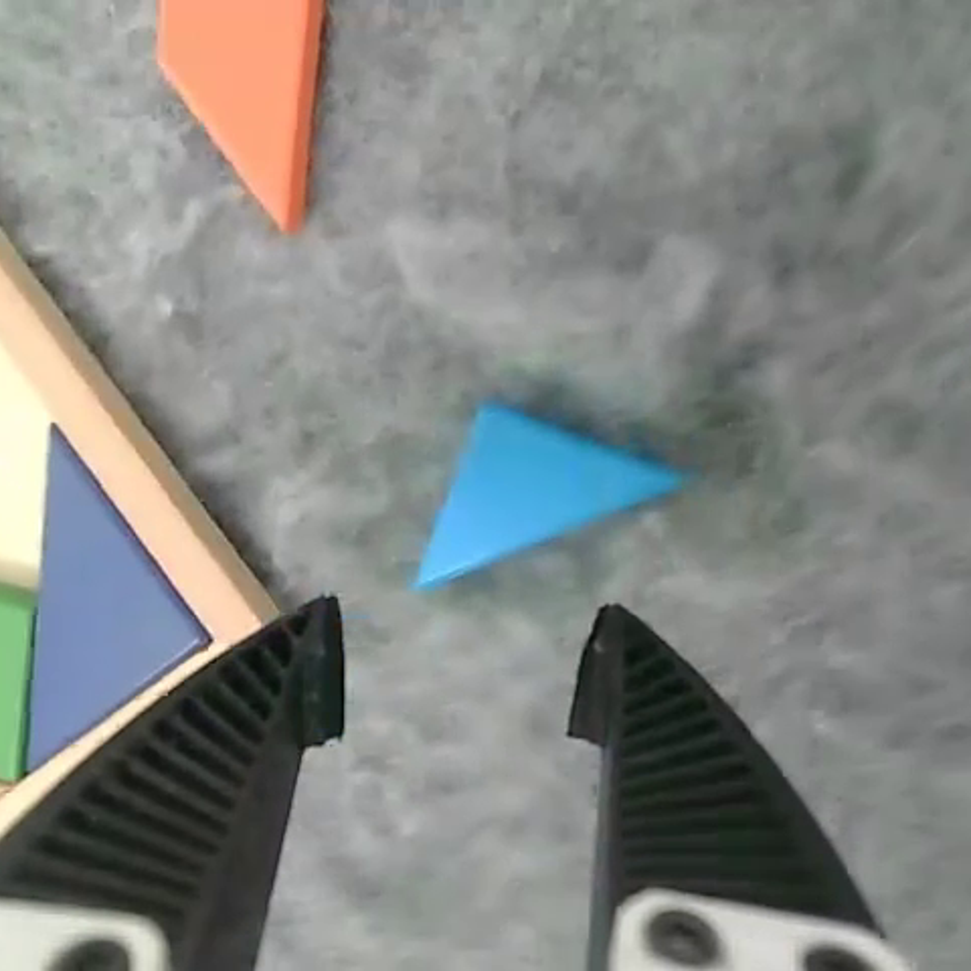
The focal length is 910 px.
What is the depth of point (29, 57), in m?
0.17
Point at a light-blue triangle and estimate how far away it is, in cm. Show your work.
Pixel: (539, 494)
Edges: (497, 402), (552, 539)
Size in the image = √((552 − 497)² + (539 − 402)²) = 148 px
Physical size ≈ 2.4 cm
Distance from the camera = focal length × physical size ÷ size in the image = 910 × 2.4 ÷ 148 = 14.8 cm
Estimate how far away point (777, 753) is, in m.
0.15
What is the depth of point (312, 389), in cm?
16.1
